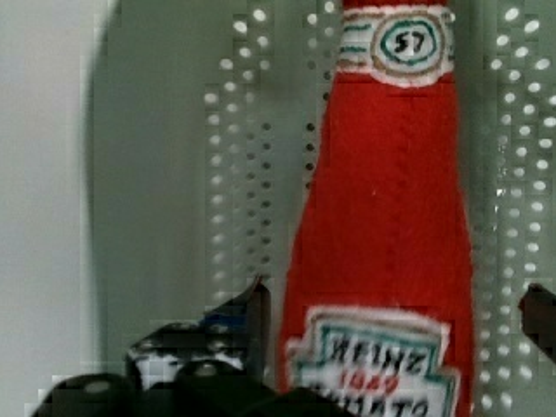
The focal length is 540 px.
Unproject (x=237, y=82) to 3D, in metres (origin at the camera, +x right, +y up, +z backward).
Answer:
(-0.015, 0.046, -0.197)

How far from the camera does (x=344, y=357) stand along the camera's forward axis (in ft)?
0.490

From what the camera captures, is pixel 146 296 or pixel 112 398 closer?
pixel 112 398

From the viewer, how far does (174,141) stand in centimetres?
19.9

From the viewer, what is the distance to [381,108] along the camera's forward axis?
15.4 centimetres

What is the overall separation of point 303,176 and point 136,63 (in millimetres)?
74

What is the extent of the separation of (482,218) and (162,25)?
13.6cm

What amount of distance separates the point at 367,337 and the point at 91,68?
0.138 metres

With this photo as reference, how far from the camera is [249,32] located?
0.193 metres

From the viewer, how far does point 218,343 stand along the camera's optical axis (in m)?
0.114

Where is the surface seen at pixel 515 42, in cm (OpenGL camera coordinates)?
(8.3, 5.8, -18.5)

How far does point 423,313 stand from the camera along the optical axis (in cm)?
14.8

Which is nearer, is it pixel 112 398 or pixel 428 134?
pixel 112 398

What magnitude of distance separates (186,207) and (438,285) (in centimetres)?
9.7

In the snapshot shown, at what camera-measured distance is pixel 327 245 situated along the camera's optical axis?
0.154 metres

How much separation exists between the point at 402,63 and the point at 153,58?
9.2 cm

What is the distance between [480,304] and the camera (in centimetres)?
19.8

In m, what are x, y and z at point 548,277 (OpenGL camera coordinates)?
(0.099, -0.025, -0.195)

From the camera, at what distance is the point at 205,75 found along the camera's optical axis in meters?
0.196

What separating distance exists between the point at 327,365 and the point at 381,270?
3.1 cm

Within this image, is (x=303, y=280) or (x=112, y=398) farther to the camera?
(x=303, y=280)
